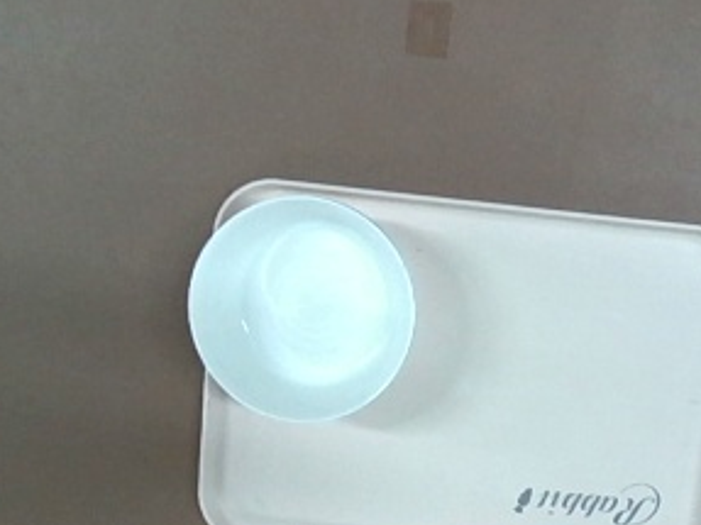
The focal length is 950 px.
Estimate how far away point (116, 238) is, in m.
0.548
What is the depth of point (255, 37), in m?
0.528
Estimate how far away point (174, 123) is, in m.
0.537
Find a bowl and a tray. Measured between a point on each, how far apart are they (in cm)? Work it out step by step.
Bowl: at (301, 291), depth ≈ 53.9 cm
Tray: at (541, 440), depth ≈ 56.7 cm
Offset in the image plane ≈ 16.3 cm
Depth offset = 56.7 - 53.9 = 2.8 cm
Straight-line distance = √(offset in the image plane² + depth offset²) = √(16.3² + 2.8²) = 16.5 cm
